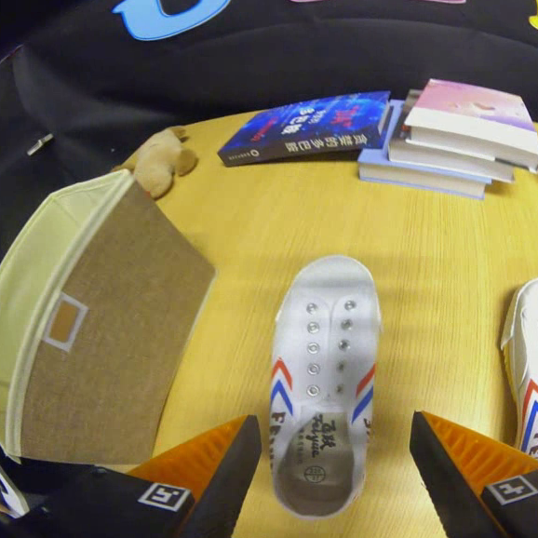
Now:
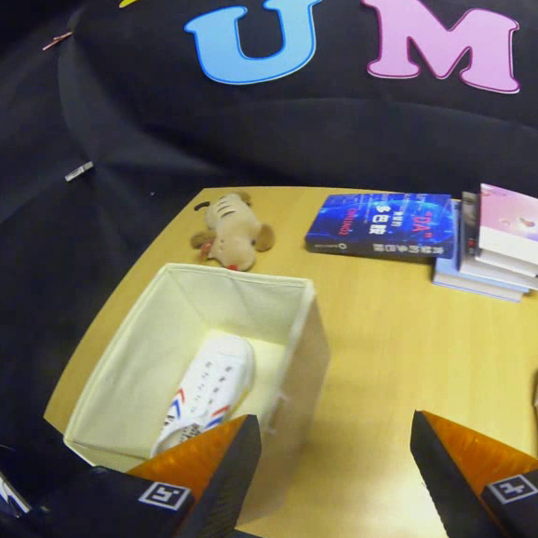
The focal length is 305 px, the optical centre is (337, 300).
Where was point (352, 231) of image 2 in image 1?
[265, 136]
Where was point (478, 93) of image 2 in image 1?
[418, 4]
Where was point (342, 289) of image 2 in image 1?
[249, 201]
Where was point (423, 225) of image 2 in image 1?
[345, 117]
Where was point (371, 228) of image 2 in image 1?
[285, 129]
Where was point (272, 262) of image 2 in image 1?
[187, 183]
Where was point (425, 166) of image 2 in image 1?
[373, 74]
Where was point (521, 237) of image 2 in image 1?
[473, 117]
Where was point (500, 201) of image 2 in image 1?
[449, 91]
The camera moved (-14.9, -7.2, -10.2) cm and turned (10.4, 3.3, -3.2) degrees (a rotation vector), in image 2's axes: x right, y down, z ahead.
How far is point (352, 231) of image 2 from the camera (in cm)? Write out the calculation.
In image 1: (265, 136)
Lens distortion: too large to triangulate
Depth: about 54.2 cm
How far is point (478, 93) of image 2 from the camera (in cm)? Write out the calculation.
In image 1: (418, 4)
Lens distortion: too large to triangulate
Depth: about 49.1 cm
